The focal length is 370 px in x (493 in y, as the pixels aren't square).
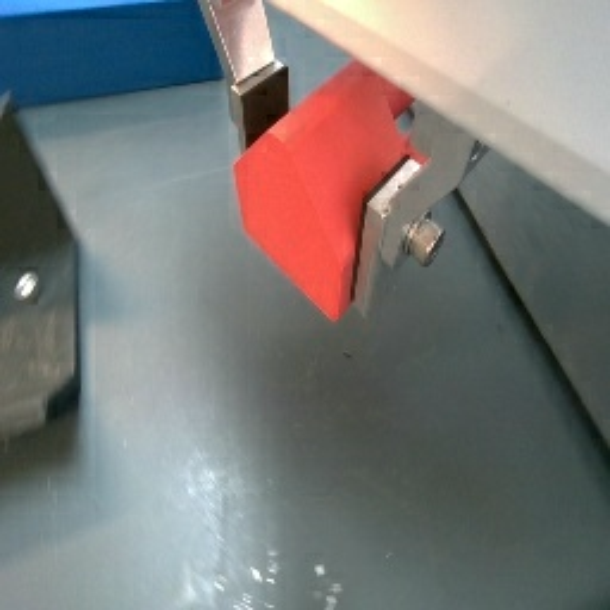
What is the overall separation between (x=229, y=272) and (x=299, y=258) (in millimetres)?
103

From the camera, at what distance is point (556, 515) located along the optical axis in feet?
0.58

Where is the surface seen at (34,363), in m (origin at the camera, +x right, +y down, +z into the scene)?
(-0.134, 0.022, 0.187)

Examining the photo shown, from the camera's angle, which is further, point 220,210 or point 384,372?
point 220,210

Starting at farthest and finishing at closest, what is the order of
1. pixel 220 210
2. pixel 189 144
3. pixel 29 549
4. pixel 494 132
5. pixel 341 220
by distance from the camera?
1. pixel 189 144
2. pixel 220 210
3. pixel 29 549
4. pixel 341 220
5. pixel 494 132

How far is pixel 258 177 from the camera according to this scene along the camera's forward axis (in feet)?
0.41

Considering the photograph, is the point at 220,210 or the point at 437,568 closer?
the point at 437,568

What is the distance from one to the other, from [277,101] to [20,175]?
14.0 centimetres

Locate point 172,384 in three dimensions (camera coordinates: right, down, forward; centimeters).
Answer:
(-6.5, 3.1, 19.4)

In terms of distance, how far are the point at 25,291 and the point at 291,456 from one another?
0.514 ft

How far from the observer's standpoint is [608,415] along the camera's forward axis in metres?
0.18

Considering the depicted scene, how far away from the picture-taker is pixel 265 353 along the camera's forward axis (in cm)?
20.4

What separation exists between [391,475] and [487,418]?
0.06m

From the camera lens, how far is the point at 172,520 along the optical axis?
0.17 metres

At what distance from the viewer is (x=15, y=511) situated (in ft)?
0.54

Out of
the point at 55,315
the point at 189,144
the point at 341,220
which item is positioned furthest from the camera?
the point at 189,144

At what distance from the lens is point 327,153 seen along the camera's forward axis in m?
0.11

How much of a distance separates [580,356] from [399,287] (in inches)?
3.86

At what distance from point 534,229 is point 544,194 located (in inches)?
0.65

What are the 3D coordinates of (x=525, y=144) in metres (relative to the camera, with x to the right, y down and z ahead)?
(0.040, -0.021, 0.065)

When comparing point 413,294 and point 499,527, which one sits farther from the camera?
point 413,294

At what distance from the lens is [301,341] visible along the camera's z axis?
209 millimetres

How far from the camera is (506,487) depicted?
0.594ft
